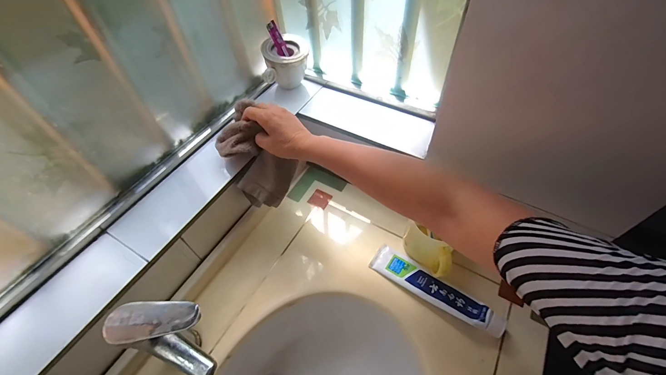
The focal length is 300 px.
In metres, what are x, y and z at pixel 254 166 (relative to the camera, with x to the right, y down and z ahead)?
(-0.127, -0.034, 0.483)

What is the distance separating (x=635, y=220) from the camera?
1.211 ft

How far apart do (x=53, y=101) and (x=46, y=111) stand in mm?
15

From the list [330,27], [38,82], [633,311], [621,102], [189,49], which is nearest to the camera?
[633,311]

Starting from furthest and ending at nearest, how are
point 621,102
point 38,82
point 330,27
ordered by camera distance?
point 330,27
point 38,82
point 621,102

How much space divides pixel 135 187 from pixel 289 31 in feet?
1.316

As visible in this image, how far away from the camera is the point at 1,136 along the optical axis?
317 millimetres

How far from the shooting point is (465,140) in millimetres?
437

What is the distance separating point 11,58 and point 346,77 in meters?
0.471

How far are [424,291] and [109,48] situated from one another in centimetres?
56.1

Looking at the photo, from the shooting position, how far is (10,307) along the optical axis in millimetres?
376

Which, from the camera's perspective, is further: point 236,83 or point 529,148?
point 236,83

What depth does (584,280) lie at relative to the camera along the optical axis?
0.187m

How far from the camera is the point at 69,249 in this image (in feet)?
1.358

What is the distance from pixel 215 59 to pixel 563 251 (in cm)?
54.6

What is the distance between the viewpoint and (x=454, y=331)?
0.464 meters

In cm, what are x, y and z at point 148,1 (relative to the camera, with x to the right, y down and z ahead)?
(-24.3, -24.4, 39.3)

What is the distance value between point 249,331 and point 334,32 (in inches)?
21.01

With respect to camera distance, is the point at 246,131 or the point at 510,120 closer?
the point at 510,120

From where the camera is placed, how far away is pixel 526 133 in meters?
0.365

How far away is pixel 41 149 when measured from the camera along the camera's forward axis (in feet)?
1.147

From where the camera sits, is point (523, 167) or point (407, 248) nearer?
point (523, 167)

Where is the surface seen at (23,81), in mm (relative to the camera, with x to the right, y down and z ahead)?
(-324, -111, 313)
